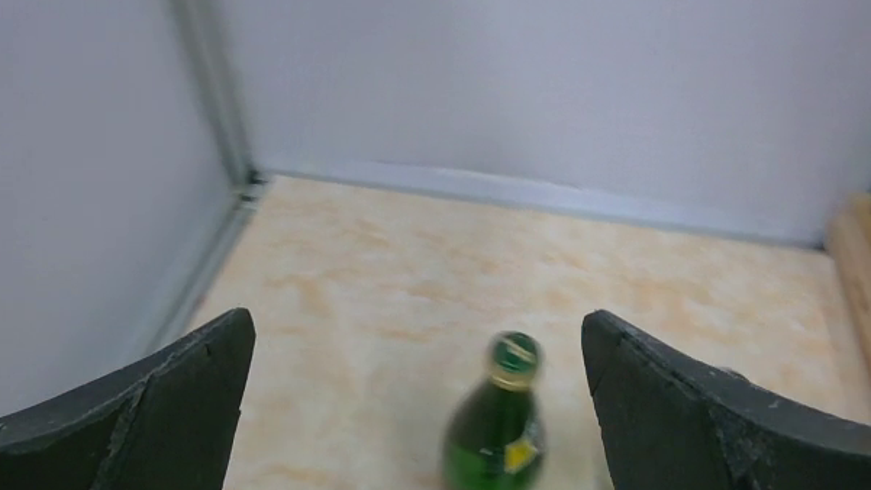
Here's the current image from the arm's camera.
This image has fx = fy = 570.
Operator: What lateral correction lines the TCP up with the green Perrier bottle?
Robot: It's 0.042 metres right.
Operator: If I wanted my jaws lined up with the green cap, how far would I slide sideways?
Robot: About 0.048 metres right, I think.
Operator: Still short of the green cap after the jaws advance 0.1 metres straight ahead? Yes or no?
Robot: No
